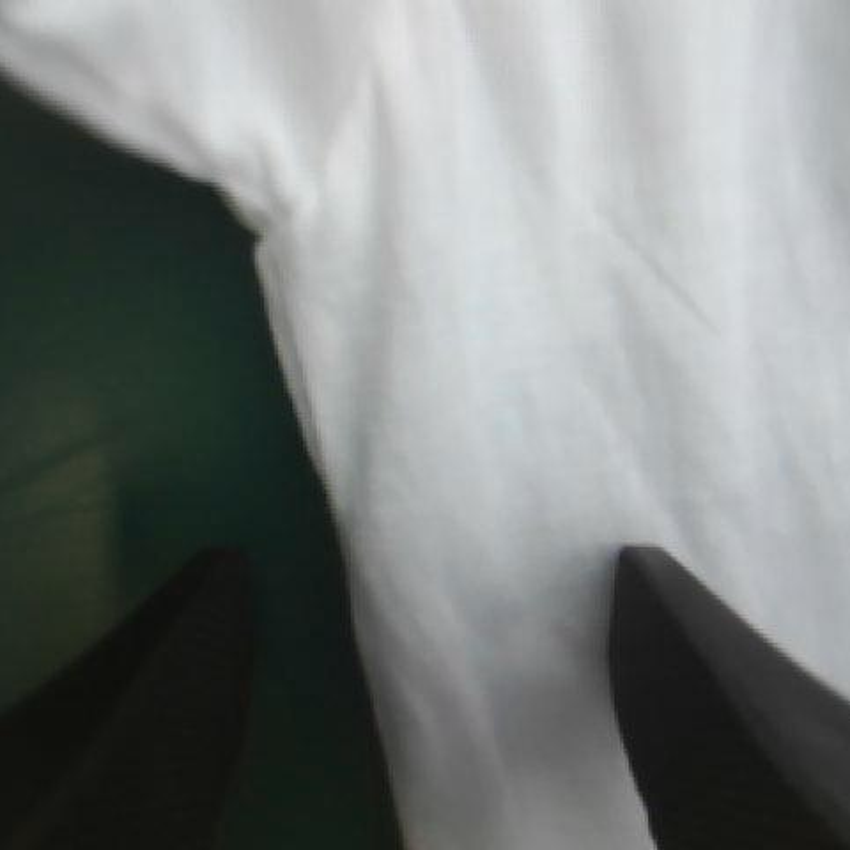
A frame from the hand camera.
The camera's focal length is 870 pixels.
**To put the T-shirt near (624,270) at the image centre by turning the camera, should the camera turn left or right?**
right

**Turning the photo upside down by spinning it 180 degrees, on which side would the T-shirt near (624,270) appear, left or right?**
left

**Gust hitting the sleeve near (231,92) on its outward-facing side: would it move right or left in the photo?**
right

